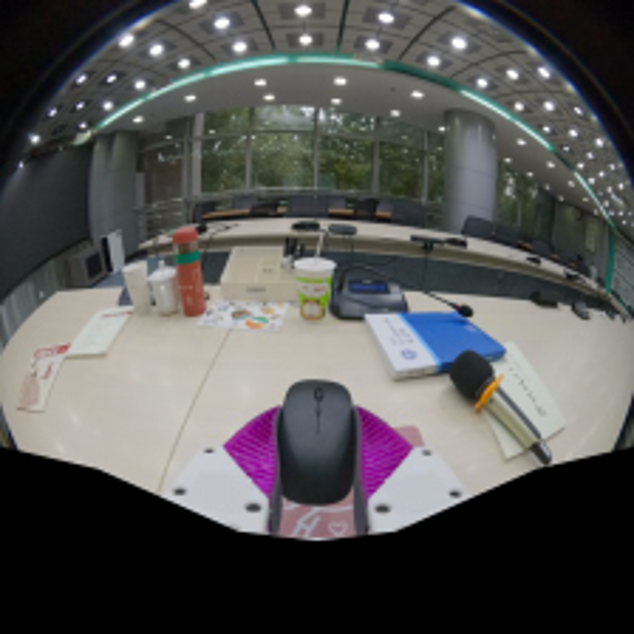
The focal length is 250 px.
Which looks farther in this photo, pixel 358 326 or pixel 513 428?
pixel 358 326

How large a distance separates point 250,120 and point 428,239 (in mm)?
4672

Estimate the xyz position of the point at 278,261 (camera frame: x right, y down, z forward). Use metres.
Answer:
(-0.113, -0.159, 0.706)

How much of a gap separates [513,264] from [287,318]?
2221mm

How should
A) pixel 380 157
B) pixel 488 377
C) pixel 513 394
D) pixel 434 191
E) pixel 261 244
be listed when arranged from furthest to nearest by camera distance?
pixel 434 191
pixel 380 157
pixel 261 244
pixel 513 394
pixel 488 377

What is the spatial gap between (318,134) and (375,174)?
150.3 cm

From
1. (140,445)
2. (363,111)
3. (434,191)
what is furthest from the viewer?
(434,191)

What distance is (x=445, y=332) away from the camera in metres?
0.506

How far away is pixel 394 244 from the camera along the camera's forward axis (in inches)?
66.02

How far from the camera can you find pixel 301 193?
15.595ft

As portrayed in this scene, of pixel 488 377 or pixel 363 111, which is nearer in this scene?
pixel 488 377

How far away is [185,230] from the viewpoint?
499 mm

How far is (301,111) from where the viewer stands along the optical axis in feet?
12.453

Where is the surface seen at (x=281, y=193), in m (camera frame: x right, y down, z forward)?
(-0.749, -2.557, 4.707)

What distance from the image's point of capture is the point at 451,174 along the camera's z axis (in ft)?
10.381

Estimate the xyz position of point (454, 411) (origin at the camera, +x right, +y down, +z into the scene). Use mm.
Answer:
(224, 157, 338)

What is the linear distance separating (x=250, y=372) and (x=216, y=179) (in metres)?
5.330

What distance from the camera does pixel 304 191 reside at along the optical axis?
472.4 cm

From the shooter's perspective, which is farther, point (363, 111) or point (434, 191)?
point (434, 191)

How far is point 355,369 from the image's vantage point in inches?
17.25

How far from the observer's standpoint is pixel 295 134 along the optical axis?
13.379 feet

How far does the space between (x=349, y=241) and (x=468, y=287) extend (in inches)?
96.05

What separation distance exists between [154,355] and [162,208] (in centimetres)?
551.7
